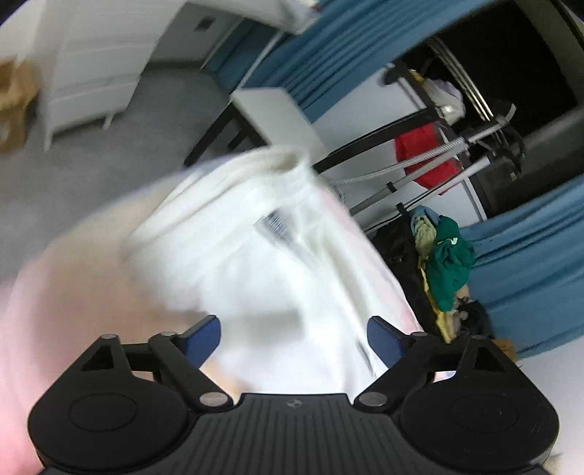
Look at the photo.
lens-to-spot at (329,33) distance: 49 inches
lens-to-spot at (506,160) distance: 30 inches
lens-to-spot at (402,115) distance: 55 inches
